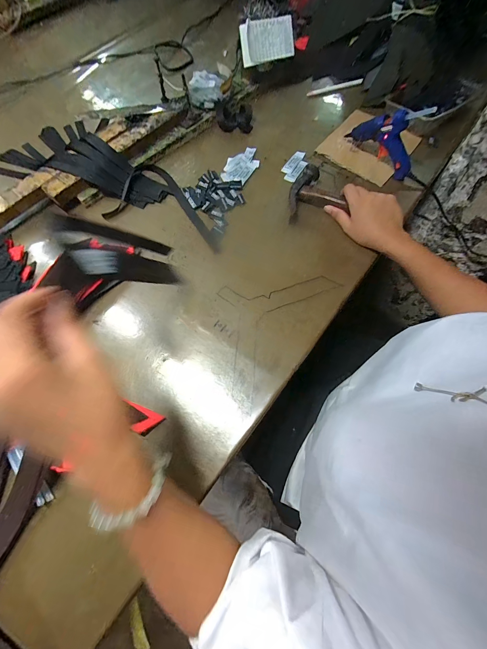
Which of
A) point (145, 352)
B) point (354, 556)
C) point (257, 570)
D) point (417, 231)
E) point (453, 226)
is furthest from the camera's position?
point (417, 231)

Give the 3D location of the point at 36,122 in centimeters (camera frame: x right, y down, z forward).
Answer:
(-45.0, -44.0, 60.6)

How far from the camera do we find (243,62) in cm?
59.1

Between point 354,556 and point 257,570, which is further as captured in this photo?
point 257,570

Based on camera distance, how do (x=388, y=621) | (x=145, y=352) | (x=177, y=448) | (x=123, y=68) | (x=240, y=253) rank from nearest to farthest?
(x=388, y=621), (x=177, y=448), (x=145, y=352), (x=240, y=253), (x=123, y=68)

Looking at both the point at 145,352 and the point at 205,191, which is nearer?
the point at 145,352

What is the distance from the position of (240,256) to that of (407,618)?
437mm

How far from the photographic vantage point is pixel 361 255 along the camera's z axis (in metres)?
0.467

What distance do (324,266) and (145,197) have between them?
0.354 metres

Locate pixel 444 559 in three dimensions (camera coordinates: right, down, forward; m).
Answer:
(0.104, 0.122, 0.144)

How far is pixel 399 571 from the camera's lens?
154mm

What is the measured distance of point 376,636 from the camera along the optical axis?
0.146 meters

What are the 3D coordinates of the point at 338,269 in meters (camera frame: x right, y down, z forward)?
(0.157, -0.090, 0.458)

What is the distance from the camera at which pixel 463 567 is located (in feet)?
0.451

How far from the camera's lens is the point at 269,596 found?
20.6cm

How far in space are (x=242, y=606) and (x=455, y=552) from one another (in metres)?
0.162

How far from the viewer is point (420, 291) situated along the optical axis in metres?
0.446

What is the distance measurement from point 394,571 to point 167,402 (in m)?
0.296

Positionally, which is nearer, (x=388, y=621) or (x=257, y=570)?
(x=388, y=621)

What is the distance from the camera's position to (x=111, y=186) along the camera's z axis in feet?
1.678

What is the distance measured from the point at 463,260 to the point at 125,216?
70.0 centimetres

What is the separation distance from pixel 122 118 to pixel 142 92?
287 mm

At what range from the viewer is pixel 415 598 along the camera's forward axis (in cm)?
14.1
